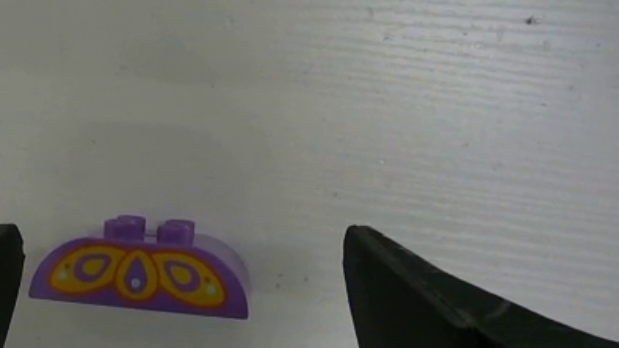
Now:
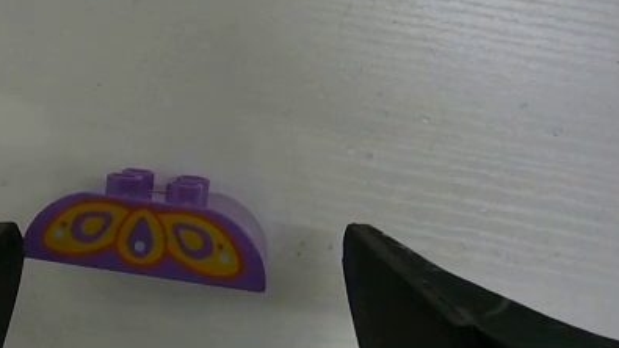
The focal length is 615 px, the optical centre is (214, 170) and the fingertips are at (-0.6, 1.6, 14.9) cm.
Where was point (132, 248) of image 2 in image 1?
[129, 285]
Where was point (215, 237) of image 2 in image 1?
[202, 272]
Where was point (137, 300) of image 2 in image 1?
[132, 334]
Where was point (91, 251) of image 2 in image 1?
[93, 289]
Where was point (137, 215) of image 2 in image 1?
[132, 255]
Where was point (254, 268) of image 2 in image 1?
[237, 298]
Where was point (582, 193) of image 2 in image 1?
[521, 219]
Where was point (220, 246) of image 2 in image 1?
[206, 280]
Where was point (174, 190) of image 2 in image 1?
[164, 232]
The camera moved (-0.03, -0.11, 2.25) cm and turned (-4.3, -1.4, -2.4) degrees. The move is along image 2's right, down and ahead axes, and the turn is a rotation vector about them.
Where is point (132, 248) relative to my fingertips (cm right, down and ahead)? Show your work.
Same point in image 1: (129, 285)
Lens distortion: small
Without the rotation = (129, 285) rotated by (4.3, 1.4, 2.4) degrees = (141, 234)
Parallax in y = 234 - 248 = -14 px
Pixels from centre = 234 - 170 = 64 px
Depth = (focal length * move down - pixels from centre * move ahead) / parallax = (615 * (-0.11) - 64 * 2.25) / (-14) = (-67.65 - 144) / (-14) = -211.65 / (-14) = 15.1 cm
Right of the camera = (x - centre x) * depth / focal length = (132 - 214) * 15.1 / 615 = -2.0 cm
Down from the camera = (y - centre y) * depth / focal length = (248 - 170) * 15.1 / 615 = 1.9 cm
From the fingertips = (right, down, depth) - fingertips = (-2.0, 1.9, 15.1) - (-0.6, 1.6, 14.9) = (-1.4, 0.3, 0.2) cm
Is that point where the fingertips would close? yes
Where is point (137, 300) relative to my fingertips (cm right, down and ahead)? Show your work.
Same point in image 1: (132, 334)
Lens distortion: small
Without the rotation = (132, 334) rotated by (4.3, 1.4, 2.4) degrees = (143, 282)
Parallax in y = 282 - 300 = -18 px
Pixels from centre = 282 - 170 = 112 px
Depth = (focal length * move down - pixels from centre * move ahead) / parallax = (615 * (-0.11) - 112 * 2.25) / (-18) = (-67.65 - 252) / (-18) = -319.65 / (-18) = 17.8 cm
Right of the camera = (x - centre x) * depth / focal length = (137 - 214) * 17.8 / 615 = -2.2 cm
Down from the camera = (y - centre y) * depth / focal length = (300 - 170) * 17.8 / 615 = 3.8 cm
From the fingertips = (right, down, depth) - fingertips = (-2.2, 3.8, 17.8) - (-0.6, 1.6, 14.9) = (-1.6, 2.2, 2.9) cm
Is that point where the fingertips would close? no
